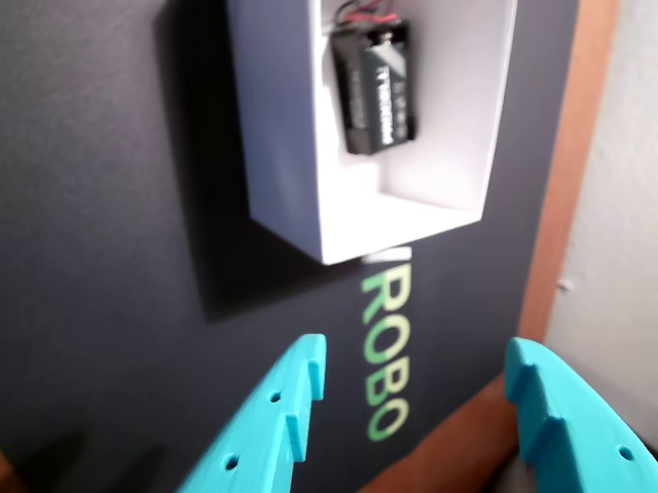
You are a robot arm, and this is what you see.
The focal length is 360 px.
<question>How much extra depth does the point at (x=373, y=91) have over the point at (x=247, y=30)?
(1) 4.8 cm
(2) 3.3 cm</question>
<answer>(1) 4.8 cm</answer>
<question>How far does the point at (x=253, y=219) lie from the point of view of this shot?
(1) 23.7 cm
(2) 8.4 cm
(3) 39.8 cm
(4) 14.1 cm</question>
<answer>(1) 23.7 cm</answer>
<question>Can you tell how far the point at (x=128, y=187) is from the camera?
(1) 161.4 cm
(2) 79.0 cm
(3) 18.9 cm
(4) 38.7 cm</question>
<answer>(3) 18.9 cm</answer>
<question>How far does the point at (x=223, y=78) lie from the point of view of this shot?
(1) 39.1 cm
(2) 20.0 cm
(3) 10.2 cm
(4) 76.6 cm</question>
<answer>(2) 20.0 cm</answer>
